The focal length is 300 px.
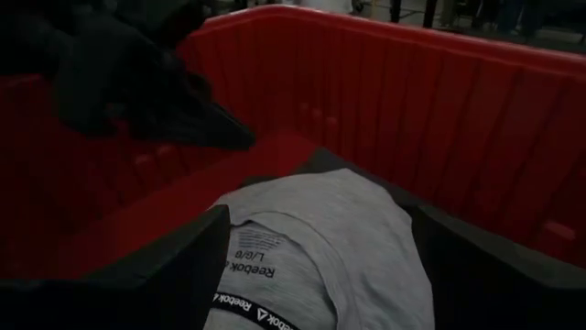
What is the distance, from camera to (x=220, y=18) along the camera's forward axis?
401 mm

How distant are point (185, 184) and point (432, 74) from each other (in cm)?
35.3

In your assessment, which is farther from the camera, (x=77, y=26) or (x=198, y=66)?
(x=198, y=66)

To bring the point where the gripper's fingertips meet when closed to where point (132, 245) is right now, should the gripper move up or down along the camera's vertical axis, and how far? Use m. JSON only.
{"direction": "down", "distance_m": 0.079}

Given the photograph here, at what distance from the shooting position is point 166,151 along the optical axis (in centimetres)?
42.0

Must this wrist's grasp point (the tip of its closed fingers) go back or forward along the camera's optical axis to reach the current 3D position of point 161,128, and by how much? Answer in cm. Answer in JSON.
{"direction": "forward", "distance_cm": 9.3}

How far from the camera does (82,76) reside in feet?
0.493

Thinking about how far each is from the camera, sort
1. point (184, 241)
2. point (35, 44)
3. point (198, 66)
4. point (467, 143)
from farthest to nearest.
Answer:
point (198, 66)
point (467, 143)
point (35, 44)
point (184, 241)

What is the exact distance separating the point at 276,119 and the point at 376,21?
242mm

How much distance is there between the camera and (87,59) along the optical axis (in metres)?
0.149

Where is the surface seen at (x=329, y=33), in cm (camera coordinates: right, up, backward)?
(4.8, 17.1, -38.0)

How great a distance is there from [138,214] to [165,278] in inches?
15.08

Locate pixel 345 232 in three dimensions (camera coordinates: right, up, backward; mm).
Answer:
(38, -46, -208)

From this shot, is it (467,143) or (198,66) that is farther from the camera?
(198,66)

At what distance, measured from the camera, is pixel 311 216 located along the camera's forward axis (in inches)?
8.45

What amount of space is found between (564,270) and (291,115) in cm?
47.0

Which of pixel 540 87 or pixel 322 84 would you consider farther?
pixel 322 84

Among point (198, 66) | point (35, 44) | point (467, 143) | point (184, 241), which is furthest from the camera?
point (198, 66)

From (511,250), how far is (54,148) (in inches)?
16.30

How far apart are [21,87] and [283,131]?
0.347 metres

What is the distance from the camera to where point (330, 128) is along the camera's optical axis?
45.0cm

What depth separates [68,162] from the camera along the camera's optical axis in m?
0.345

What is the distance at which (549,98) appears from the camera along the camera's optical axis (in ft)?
0.710

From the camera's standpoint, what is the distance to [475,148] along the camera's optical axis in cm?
27.5

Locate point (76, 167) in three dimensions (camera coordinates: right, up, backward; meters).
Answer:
(-0.259, -0.001, -0.353)

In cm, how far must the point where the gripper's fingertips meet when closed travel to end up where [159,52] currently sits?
14.5

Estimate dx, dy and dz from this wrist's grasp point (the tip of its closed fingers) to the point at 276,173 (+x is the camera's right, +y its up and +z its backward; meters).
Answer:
(-0.033, 0.007, -0.337)
